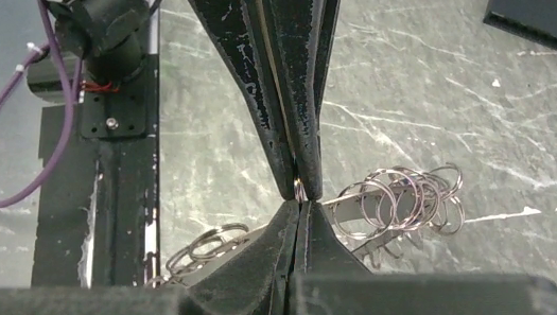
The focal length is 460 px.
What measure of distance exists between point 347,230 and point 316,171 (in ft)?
1.21

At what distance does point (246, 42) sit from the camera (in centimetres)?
12.1

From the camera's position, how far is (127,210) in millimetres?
504

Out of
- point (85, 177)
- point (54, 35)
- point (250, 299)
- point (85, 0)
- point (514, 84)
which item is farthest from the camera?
point (514, 84)

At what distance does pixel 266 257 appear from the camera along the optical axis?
0.10m

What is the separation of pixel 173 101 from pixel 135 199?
0.13 meters

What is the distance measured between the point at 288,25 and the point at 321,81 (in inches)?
1.76

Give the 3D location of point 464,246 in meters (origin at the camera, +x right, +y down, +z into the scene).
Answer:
(0.207, 0.099, 0.495)

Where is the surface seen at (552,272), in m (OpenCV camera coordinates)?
(0.304, 0.128, 0.484)

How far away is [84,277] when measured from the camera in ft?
1.55

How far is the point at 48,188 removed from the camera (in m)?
0.51

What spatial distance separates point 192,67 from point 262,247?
1.678ft

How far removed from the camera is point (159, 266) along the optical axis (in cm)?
48.2

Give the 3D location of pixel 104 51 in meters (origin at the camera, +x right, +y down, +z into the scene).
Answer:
(-0.172, -0.106, 0.476)

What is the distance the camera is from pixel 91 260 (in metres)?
0.48

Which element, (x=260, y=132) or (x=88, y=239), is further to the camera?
(x=88, y=239)

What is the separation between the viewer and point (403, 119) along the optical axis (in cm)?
56.1

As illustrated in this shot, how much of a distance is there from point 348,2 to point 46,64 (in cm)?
39.4

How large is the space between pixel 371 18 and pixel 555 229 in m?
0.36

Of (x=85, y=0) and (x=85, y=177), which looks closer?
(x=85, y=0)

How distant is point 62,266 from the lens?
47.6 cm

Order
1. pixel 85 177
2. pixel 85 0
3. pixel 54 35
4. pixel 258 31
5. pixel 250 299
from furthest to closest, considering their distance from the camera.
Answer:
pixel 85 177, pixel 54 35, pixel 85 0, pixel 258 31, pixel 250 299

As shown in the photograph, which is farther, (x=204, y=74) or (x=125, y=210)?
(x=204, y=74)
